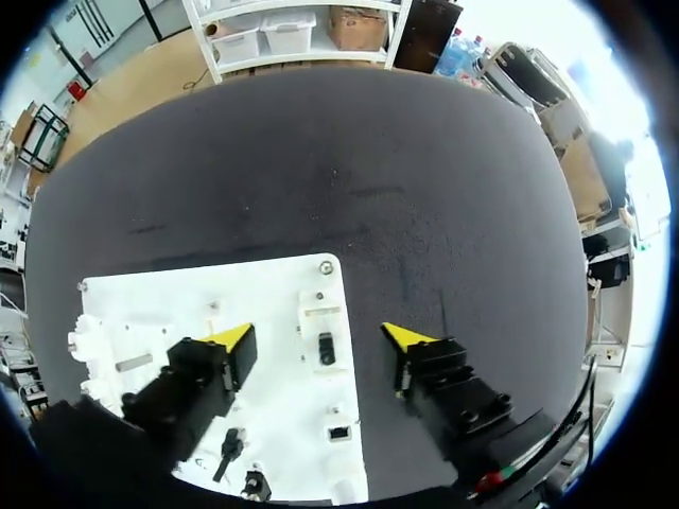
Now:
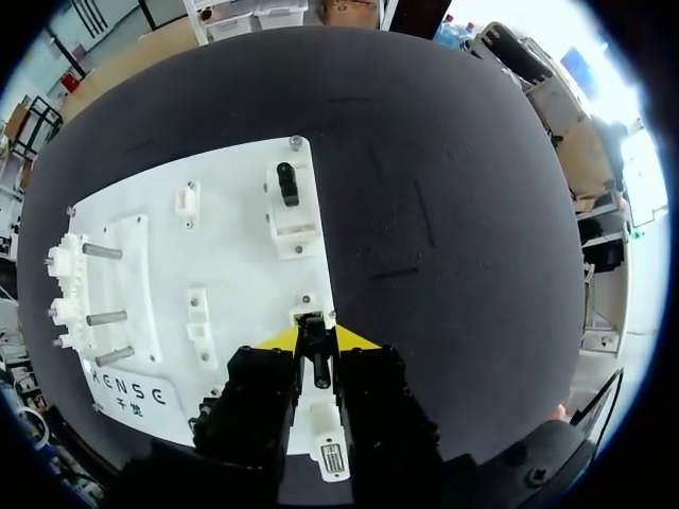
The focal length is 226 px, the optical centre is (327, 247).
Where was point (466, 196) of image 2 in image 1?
[485, 297]
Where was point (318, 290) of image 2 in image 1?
[346, 401]
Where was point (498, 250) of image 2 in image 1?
[505, 341]
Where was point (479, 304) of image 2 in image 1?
hidden
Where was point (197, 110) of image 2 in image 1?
[208, 196]
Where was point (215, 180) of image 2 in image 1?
[242, 302]
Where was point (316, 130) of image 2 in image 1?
[346, 241]
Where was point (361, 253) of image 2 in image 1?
[384, 369]
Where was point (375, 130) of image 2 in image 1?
[406, 237]
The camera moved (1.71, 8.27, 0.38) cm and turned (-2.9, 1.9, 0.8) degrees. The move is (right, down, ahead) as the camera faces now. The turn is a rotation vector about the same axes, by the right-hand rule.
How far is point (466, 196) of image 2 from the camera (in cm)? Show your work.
In image 1: (485, 297)
Lens distortion: too large to triangulate
Depth ≈ 17.2 cm
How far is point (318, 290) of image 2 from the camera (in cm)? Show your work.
In image 1: (346, 401)
Lens distortion: too large to triangulate
Depth ≈ 14.3 cm
